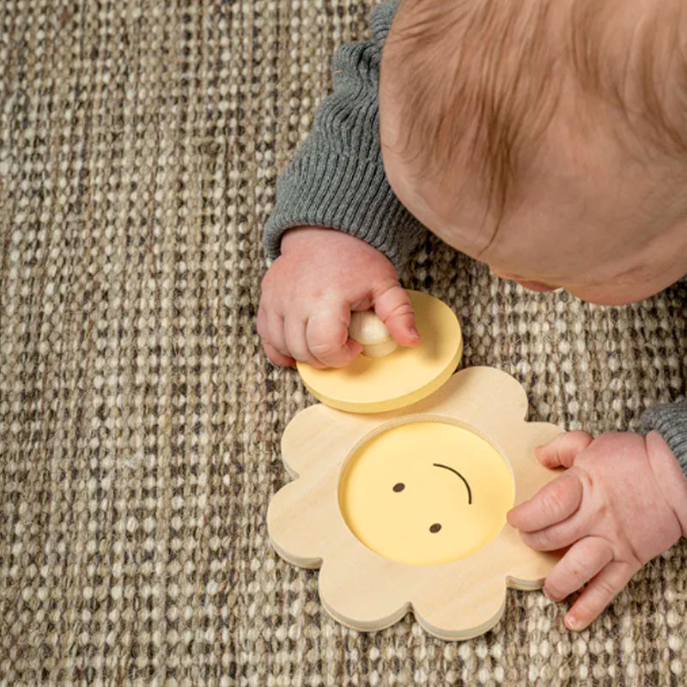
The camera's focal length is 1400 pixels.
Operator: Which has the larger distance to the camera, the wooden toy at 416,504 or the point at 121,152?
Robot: the point at 121,152
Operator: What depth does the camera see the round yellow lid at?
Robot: 54.9 cm
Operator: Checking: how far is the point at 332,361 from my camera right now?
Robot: 54.6 cm
